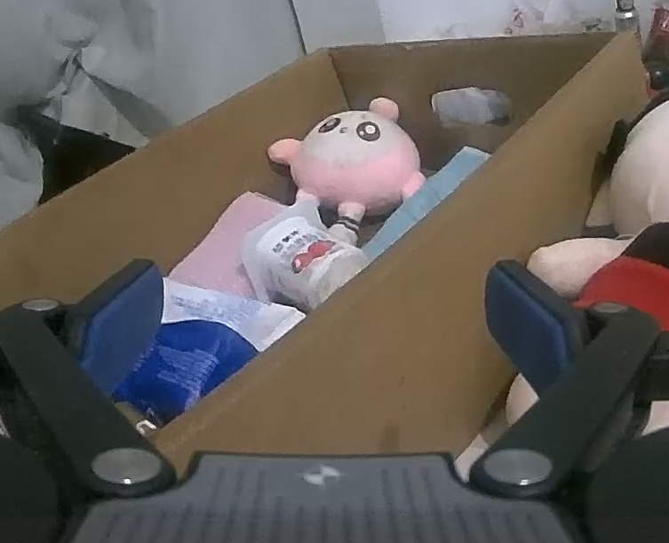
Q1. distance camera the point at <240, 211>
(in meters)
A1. The point at <240, 211> has a depth from the camera of 0.486 m.

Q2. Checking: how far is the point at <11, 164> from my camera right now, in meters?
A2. The distance from the camera to the point at <11, 164> is 1.675 m.

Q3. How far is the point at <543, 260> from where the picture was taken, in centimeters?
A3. Measured from the camera, the point at <543, 260> is 27.0 cm away.

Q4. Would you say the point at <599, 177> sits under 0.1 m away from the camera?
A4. no

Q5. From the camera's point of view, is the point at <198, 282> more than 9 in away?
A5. yes

